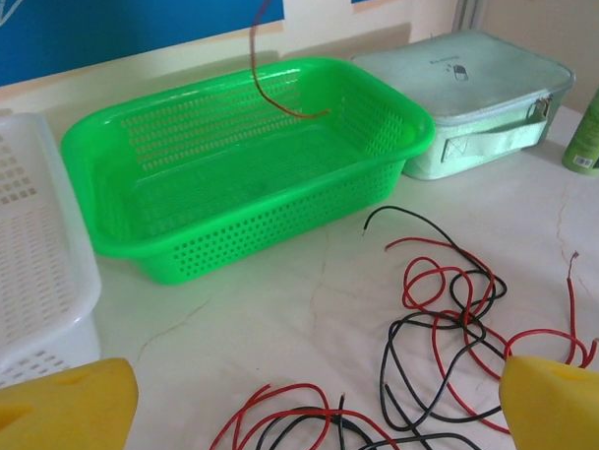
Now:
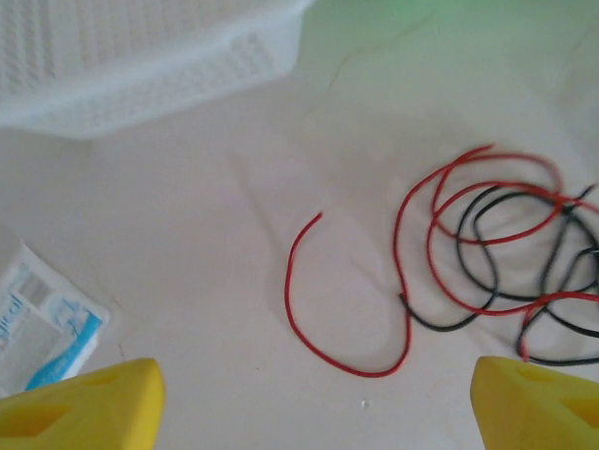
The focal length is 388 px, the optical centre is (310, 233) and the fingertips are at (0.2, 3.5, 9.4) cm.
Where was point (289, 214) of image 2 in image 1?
out of view
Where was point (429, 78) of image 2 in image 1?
[214, 343]
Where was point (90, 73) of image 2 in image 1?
out of view
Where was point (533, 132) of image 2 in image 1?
[298, 365]
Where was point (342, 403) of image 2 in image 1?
out of view
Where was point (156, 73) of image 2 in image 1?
out of view
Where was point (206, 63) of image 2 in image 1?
out of view
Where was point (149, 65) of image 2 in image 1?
out of view
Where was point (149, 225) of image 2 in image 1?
out of view
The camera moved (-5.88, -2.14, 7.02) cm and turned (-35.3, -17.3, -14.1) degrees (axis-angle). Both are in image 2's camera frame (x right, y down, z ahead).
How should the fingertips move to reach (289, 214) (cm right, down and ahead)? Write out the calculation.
In image 1: out of view, so can't triangulate
Estimated depth ~ 28.0 cm
Right of the camera = (x - centre x) * depth / focal length = (289 - 310) * 28.0 / 388 = -1.5 cm
Down from the camera = (y - centre y) * depth / focal length = (214 - 233) * 28.0 / 388 = -1.4 cm
Offset = (right, down, depth) - fingertips = (-1.5, -1.4, 28.0) - (0.2, 3.5, 9.4) = (-1.7, -4.9, 18.6) cm
Between the fingers? no
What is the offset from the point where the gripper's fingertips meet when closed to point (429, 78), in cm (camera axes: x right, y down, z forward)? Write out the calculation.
In image 1: (214, 343)
Lens distortion: small
Corrected for the turn = (214, 343) rotated by (35.3, 17.3, 14.1) degrees = (341, 84)
Disparity in x = 341 - 429 = -88 px
Pixels from centre = 341 - 310 = 31 px
Depth = (focal length * move right - pixels from centre * move ahead) / disparity = (388 * (-5.88) - 31 * 7.02) / (-88) = (-2281.44 - 217.62) / (-88) = -2499.06 / (-88) = 28.4 cm
Right of the camera ~ 8.8 cm
Down from the camera ~ -11.5 cm
Offset = (right, down, depth) - fingertips = (8.8, -11.5, 28.4) - (0.2, 3.5, 9.4) = (8.6, -15.0, 19.0) cm
Between the fingers? no
